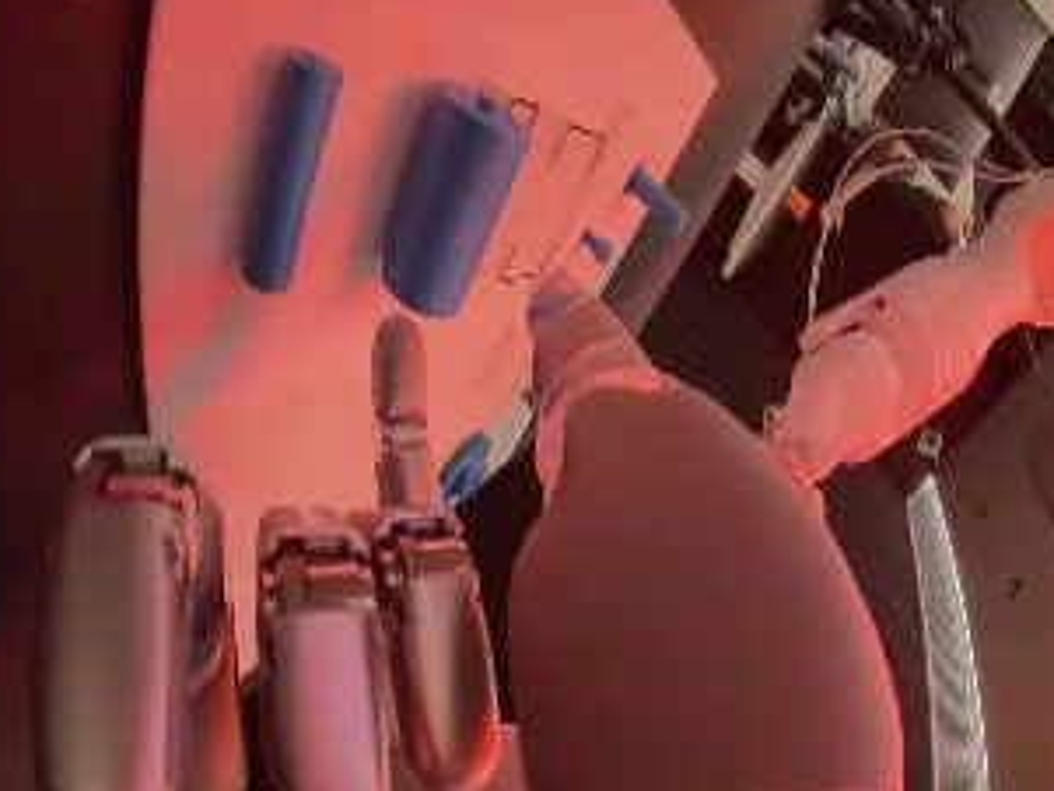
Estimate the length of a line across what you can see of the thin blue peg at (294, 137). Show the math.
Physical size ≈ 4.9 cm
Edges: (257, 287), (315, 56)
Apparent size = √((315 - 257)² + (287 - 56)²) = 238 px
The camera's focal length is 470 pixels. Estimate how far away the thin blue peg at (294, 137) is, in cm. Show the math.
Depth = focal length × physical size / apparent size = 470 × 4.9 / 238 = 9.7 cm
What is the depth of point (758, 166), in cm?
136.0
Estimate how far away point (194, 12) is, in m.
0.068
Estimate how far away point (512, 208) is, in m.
0.189
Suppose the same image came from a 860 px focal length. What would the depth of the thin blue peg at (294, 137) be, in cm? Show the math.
Depth = focal length × physical size / apparent size = 860 × 4.9 / 238 = 17.7 cm
